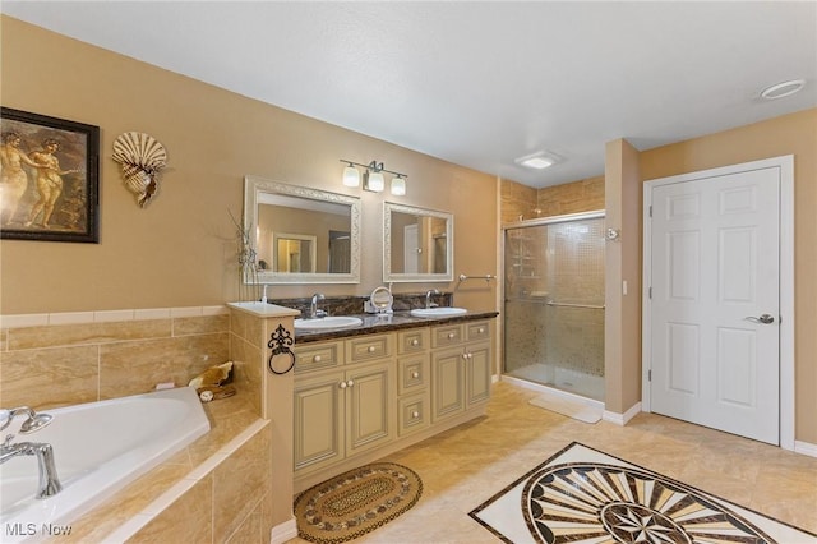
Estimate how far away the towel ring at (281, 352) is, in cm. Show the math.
Opposite edges: (281, 324), (281, 375)
Real size ~ 23.7 cm
Size in the image = 375 - 324 = 51 px
Focal length ~ 340 px
Distance = focal length * real size / size in the image = 340 * 23.7 / 51 = 158.0 cm
